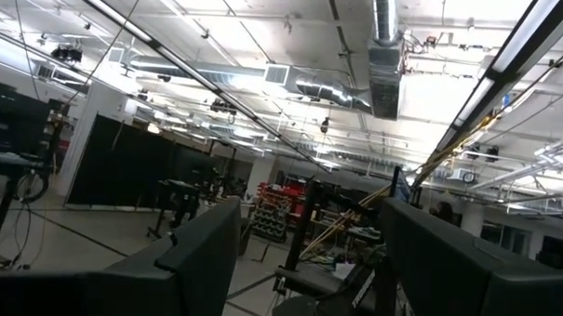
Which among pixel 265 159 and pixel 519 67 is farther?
pixel 265 159

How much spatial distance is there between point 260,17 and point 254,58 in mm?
805

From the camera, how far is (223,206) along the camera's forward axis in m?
0.095

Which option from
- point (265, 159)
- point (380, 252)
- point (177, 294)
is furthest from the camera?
point (265, 159)

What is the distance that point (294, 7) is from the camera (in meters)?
2.800

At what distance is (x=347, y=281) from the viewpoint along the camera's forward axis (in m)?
0.569

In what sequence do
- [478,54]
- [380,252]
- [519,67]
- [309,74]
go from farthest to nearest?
[309,74]
[478,54]
[519,67]
[380,252]

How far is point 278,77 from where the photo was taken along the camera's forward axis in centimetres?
361.9

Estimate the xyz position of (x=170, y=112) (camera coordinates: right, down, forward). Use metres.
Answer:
(-1.876, -0.765, 5.112)

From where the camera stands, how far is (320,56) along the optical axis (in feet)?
11.072

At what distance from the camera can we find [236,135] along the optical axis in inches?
203.18

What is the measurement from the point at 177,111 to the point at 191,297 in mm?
5411

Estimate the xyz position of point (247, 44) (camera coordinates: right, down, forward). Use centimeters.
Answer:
(-41.2, -136.2, 359.2)

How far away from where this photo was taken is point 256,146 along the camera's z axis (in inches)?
203.21

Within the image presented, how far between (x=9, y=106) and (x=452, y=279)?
2.993 metres

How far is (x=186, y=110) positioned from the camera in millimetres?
5124

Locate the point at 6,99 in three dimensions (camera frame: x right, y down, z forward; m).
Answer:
(-2.011, -0.425, 2.198)

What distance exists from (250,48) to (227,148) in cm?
198.0

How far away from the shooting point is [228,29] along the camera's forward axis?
3.429 m

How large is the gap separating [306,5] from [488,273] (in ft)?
9.895

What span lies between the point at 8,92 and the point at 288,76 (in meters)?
2.542

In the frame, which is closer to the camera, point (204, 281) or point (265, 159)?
point (204, 281)
